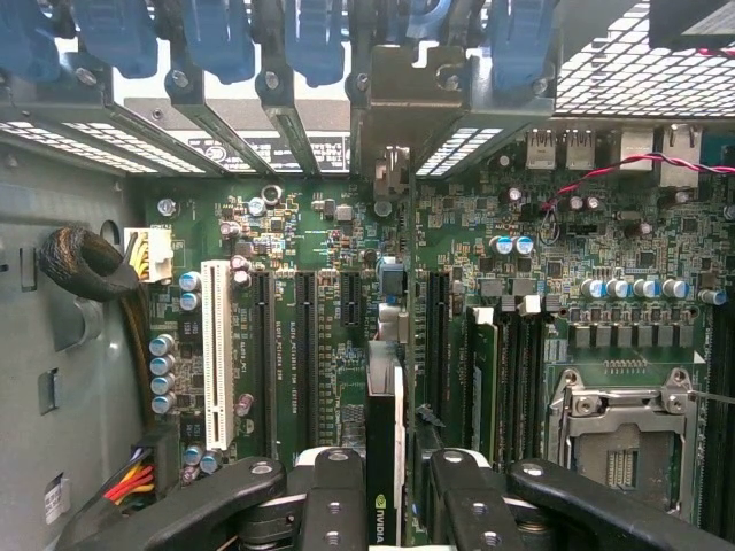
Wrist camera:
Query: Distance from camera to the spot at pixel [562, 251]: does it exceed 32 cm? Answer yes or no.
Result: No.
Query: What's the range from the camera to the spot at pixel [643, 317]?
Result: 22.0 cm.
Query: how far away is the gpu seen at [386, 436] from the camera in this shot
Result: 12.2 cm.
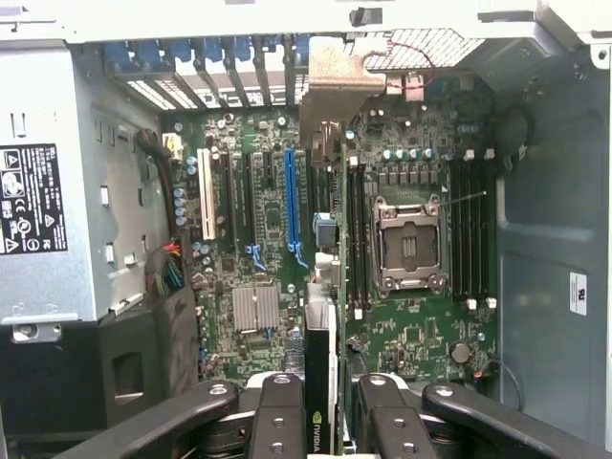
Query: Distance from camera to the spot at pixel [539, 295]: does it exceed 20 cm? Answer yes or no.
Result: Yes.
Query: What's the range from the camera to the motherboard seen at [249, 219]?
Result: 37.1 cm.
Query: how far away is the spot at pixel [460, 259] from the camera in this shot
Result: 38.2 cm.
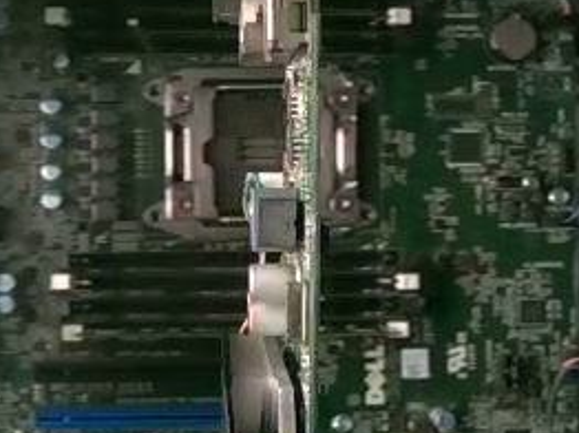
Query: Distance from camera to the gpu seen at [272, 418]: does it exceed 8.2 cm? Answer yes or no.
Result: Yes.
Query: What's the range from the camera to the spot at pixel [334, 180]?
Result: 38.6 cm.
Query: how far away is the spot at pixel [438, 312] from the camera in this shot
Result: 39.4 cm.
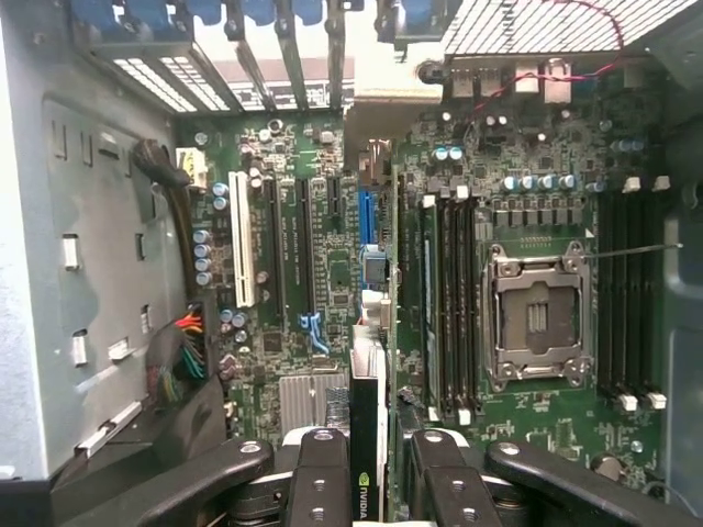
Query: Distance from camera to the spot at pixel [119, 54]: does it exceed 8 cm? Answer yes or no.
Result: Yes.
Query: What's the range from the camera to the spot at pixel [252, 470]?
Result: 9.2 cm.
Query: how far away is the board seen at [330, 286] from the camera in this shot
Result: 29.1 cm.
